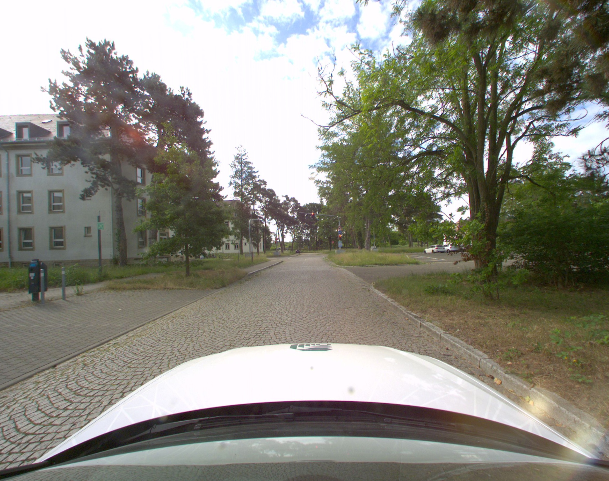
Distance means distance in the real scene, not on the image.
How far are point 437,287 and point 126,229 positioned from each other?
29.1m

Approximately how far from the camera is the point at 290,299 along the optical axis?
7337 millimetres

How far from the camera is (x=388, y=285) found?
8208mm

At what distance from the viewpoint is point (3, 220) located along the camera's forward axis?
79.7ft

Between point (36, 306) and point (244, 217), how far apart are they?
162ft

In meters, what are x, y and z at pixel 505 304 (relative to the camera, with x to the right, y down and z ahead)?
(4.32, 1.36, 5.31)

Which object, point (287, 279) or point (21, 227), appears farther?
point (21, 227)

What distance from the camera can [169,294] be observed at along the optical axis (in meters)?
9.73

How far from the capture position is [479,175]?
274 inches

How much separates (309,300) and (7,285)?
1295 cm

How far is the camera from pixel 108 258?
23.7 metres

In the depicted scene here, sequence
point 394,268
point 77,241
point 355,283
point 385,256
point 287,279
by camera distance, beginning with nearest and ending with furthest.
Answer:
1. point 355,283
2. point 287,279
3. point 394,268
4. point 385,256
5. point 77,241

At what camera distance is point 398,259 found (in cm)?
2117

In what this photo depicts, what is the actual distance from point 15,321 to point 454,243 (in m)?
10.6

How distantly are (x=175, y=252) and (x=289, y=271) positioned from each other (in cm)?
696

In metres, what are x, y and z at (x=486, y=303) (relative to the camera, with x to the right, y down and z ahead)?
(4.03, 1.37, 5.46)

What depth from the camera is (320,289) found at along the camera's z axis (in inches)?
364

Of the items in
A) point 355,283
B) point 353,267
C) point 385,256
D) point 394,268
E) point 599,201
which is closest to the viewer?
point 599,201

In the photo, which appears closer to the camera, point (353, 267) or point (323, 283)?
point (323, 283)

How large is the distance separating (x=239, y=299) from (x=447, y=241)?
5.97 metres

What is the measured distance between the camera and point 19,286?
1081cm

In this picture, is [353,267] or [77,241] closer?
[353,267]

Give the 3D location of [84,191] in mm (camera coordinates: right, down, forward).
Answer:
(-18706, -4075, 21707)
